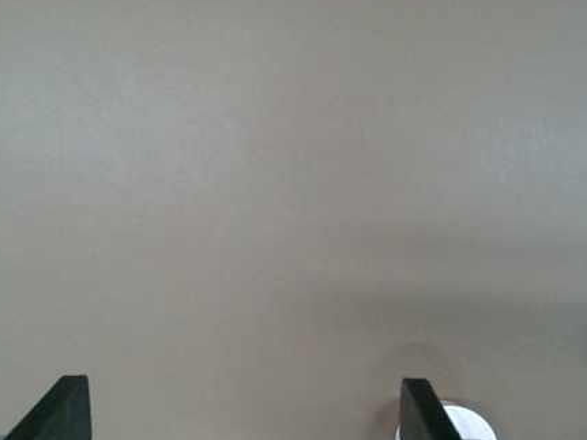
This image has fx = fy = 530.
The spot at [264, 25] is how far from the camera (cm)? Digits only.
60.6
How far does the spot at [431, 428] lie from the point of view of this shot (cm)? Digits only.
12.3
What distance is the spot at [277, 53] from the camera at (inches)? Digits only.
24.0
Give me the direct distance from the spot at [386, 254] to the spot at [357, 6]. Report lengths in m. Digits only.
0.292
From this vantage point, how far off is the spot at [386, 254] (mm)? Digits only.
636
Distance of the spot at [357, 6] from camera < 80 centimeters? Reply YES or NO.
YES
